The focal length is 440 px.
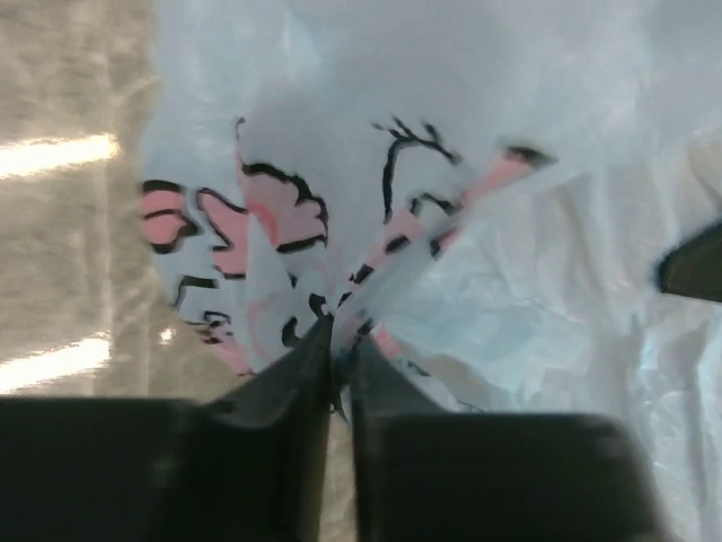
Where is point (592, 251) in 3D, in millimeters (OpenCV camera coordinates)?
(110, -11, 206)

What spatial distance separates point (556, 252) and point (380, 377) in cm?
14.4

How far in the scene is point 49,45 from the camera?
22.0 cm

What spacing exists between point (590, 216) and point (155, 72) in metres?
0.239

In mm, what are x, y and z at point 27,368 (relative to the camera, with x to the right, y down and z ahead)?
(-183, 52, 241)

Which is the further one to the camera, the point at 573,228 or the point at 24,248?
the point at 24,248

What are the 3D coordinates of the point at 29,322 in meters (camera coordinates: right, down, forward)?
(-0.179, 0.026, 0.237)

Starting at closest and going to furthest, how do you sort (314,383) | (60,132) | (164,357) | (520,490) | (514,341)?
(520,490), (314,383), (514,341), (60,132), (164,357)

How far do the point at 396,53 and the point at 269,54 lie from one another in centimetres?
5.2

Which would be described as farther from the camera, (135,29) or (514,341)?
(135,29)

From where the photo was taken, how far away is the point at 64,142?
0.230 m

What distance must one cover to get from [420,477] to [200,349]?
0.273 meters

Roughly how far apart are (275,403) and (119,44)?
0.241m

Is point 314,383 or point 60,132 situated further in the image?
point 60,132

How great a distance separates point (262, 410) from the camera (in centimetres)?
7.4

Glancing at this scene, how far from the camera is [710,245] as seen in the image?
0.470 feet

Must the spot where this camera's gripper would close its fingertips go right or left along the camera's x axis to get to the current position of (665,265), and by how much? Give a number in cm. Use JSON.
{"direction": "right", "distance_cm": 11.1}

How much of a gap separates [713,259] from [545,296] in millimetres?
69

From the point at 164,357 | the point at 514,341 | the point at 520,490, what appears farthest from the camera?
the point at 164,357

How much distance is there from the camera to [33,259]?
23.3 cm

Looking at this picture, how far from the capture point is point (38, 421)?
0.108 ft

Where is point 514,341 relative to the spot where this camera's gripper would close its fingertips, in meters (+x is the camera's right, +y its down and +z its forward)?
(0.076, 0.013, 0.049)

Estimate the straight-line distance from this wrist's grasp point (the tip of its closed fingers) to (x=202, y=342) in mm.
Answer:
163

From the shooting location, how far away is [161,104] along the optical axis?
0.240m

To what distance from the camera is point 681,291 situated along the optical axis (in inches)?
5.79

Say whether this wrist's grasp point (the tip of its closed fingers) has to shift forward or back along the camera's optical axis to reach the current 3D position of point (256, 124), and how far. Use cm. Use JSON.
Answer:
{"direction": "forward", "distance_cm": 2.9}

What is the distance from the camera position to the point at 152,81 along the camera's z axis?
0.795 ft
